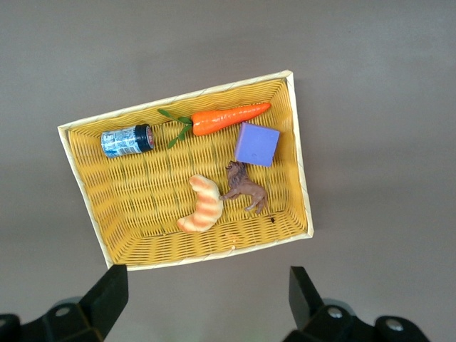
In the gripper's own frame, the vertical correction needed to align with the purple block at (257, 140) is 7.7 centimetres up.
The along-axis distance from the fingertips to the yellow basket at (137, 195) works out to 37.8 centimetres.
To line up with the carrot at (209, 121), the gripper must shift left.
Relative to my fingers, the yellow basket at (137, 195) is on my left.
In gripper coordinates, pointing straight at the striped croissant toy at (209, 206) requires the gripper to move down.
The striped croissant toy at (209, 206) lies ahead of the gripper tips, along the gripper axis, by 34.5 centimetres.
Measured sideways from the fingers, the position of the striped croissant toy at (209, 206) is 2.3 centimetres left.
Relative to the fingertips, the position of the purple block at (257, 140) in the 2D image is higher.
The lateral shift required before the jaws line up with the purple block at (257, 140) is 6.0 centimetres right.
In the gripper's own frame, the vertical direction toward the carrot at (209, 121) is up.
